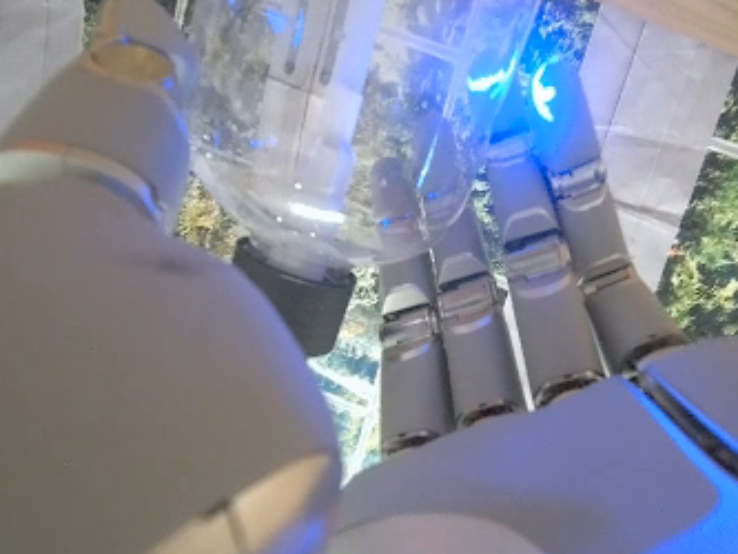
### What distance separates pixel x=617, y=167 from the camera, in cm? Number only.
49.3

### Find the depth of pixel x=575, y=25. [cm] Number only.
49.3

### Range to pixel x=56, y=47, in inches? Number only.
27.2

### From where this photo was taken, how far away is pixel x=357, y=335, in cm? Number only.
60.8

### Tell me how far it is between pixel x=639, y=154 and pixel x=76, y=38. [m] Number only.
0.661

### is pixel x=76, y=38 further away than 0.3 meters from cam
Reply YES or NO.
YES.

